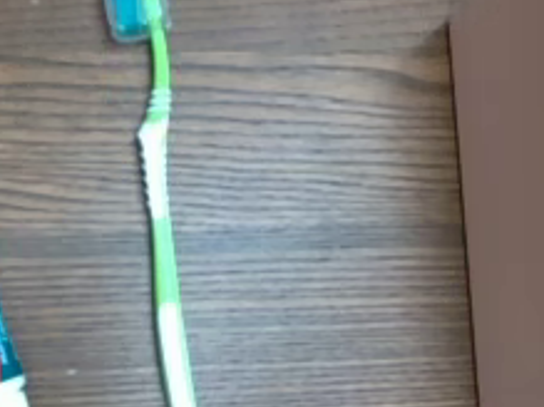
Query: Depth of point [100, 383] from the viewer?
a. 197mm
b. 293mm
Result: b
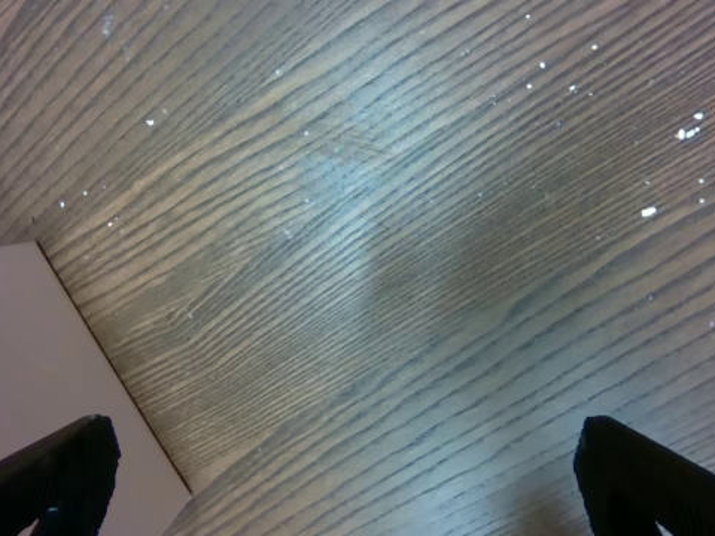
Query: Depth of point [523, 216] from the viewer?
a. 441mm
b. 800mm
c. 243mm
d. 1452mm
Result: c
